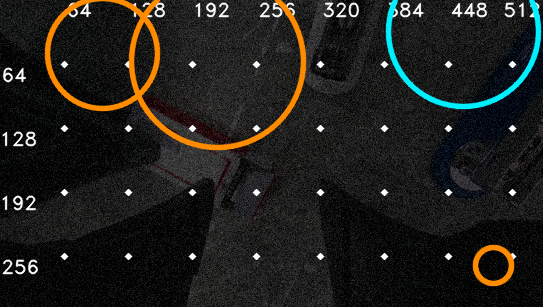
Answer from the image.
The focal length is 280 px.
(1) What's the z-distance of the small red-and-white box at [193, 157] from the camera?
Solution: That's 0.158m.
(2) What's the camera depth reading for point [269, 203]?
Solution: It's roughly 0.178m from the lens.
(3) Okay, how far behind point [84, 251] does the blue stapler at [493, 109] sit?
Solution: 0.083m more distance.
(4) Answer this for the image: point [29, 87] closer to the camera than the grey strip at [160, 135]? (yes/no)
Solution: Yes
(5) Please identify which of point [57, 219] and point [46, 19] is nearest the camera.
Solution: It's point [46, 19].
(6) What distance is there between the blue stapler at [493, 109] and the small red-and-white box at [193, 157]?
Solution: About 0.158m, straight-line.
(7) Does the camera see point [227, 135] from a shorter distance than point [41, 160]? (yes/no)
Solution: No
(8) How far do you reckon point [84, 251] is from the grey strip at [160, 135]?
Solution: approx 0.112m
